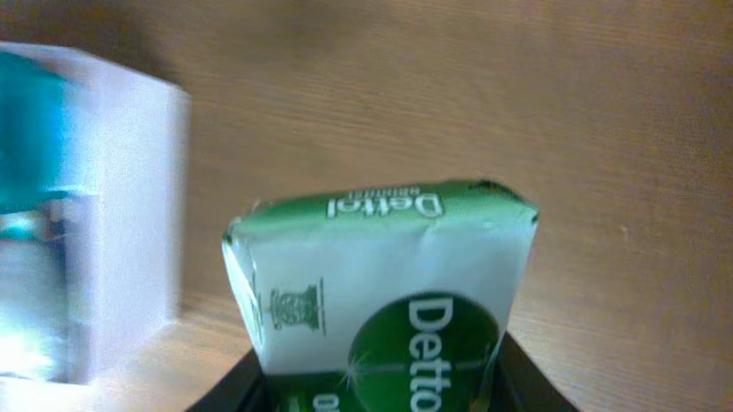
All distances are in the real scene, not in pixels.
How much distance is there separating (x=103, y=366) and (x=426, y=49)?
299 mm

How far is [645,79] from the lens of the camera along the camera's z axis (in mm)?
262

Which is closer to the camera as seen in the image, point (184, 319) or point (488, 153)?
point (488, 153)

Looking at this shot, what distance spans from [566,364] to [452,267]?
0.29 metres

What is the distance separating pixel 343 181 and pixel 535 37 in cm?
17.3

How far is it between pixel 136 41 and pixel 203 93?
0.06m

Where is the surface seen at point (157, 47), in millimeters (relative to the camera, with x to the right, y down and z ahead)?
(-157, -120, 282)

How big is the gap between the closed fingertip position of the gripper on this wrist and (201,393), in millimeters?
286

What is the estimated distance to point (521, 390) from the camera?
0.06 meters

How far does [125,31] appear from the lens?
28.2cm

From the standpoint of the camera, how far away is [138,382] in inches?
12.38

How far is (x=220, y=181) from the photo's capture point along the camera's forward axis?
11.43 inches

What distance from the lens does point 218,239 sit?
296mm

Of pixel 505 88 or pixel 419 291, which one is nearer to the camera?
pixel 419 291

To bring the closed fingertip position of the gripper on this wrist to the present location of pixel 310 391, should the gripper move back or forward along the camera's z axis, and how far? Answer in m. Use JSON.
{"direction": "back", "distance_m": 0.027}

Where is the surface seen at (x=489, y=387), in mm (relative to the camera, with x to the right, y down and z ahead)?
(22, 32, 65)

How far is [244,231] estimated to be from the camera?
0.200ft

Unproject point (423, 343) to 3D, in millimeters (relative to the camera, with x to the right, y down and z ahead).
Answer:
(10, 24, 64)

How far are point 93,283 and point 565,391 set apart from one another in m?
0.34

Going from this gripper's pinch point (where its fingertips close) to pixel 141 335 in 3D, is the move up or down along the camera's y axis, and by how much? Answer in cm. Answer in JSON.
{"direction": "down", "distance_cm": 5.8}

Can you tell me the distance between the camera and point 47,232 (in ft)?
0.66

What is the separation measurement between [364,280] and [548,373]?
296mm

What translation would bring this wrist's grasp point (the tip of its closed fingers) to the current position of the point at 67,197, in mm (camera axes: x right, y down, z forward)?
(-159, -39, 103)

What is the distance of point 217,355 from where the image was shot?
30.7cm

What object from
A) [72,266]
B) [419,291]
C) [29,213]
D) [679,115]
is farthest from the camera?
[679,115]

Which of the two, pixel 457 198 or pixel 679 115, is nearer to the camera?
pixel 457 198

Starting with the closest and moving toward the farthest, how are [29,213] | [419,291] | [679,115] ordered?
[419,291], [29,213], [679,115]
